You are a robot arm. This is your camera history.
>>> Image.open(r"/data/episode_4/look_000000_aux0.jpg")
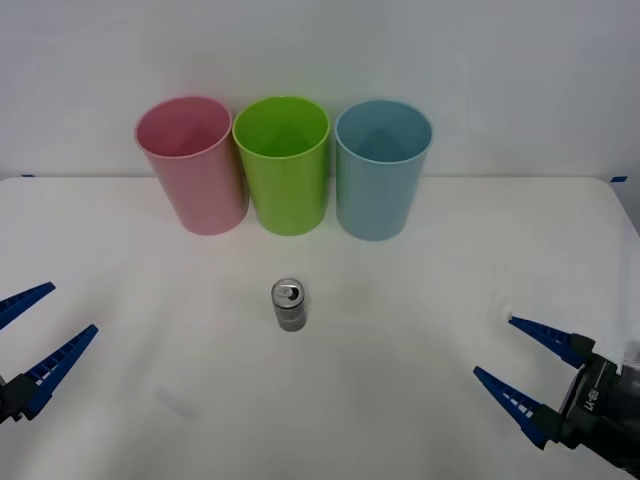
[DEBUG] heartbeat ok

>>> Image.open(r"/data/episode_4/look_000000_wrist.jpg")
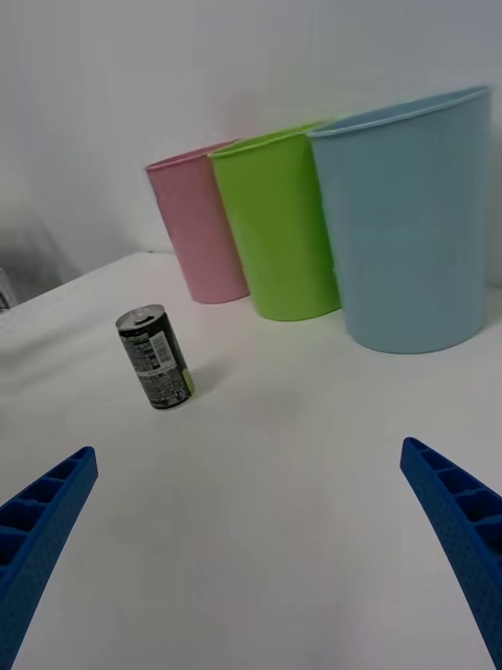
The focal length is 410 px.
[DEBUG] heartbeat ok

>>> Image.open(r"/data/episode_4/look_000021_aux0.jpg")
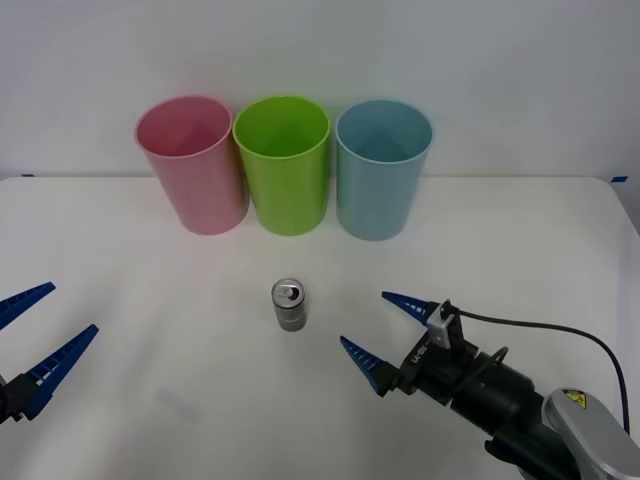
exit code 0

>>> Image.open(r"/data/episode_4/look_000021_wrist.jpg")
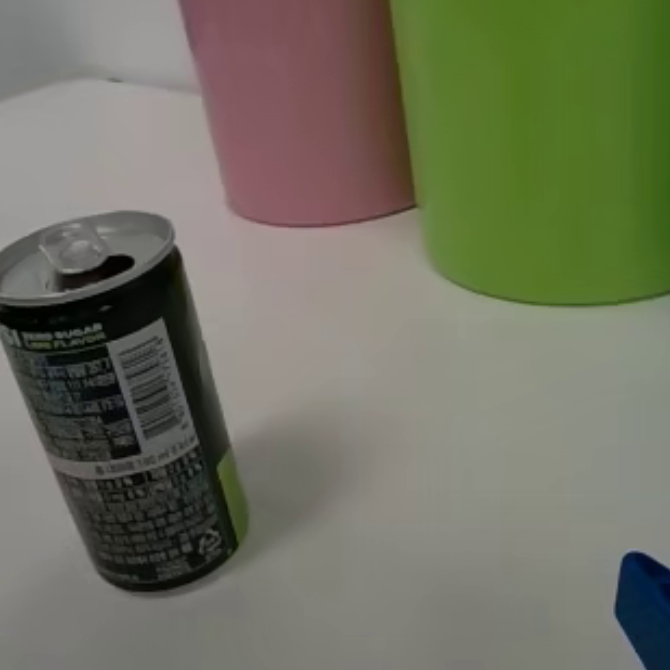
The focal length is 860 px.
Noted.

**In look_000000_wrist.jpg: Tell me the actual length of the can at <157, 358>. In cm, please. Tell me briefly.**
I make the can at <157, 358> about 11.2 centimeters.

